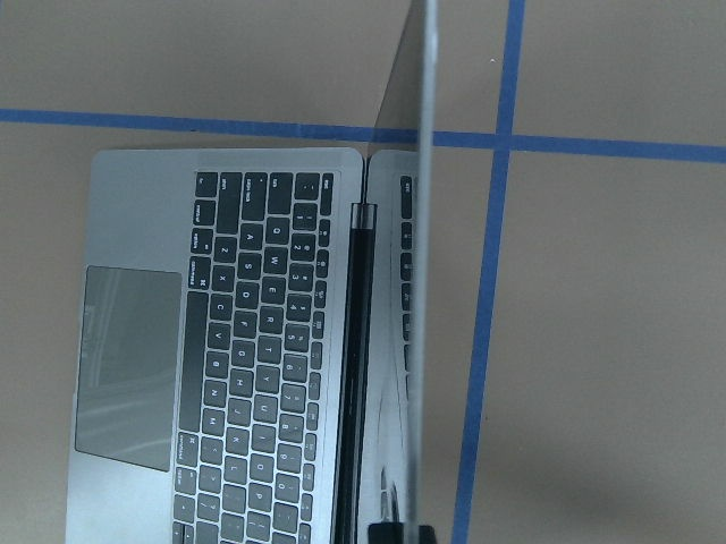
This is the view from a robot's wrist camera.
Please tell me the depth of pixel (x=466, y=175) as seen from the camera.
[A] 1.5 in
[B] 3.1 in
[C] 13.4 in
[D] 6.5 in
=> [C] 13.4 in
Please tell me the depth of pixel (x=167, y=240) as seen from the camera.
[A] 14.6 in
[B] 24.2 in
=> [A] 14.6 in
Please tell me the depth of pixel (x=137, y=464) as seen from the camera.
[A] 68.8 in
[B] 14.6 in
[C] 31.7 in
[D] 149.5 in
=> [B] 14.6 in
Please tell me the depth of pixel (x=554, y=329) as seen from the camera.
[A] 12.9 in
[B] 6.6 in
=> [A] 12.9 in
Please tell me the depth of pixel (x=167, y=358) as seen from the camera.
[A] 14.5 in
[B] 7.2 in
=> [A] 14.5 in
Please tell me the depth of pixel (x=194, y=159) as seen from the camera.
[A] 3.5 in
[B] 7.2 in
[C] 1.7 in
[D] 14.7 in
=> [D] 14.7 in
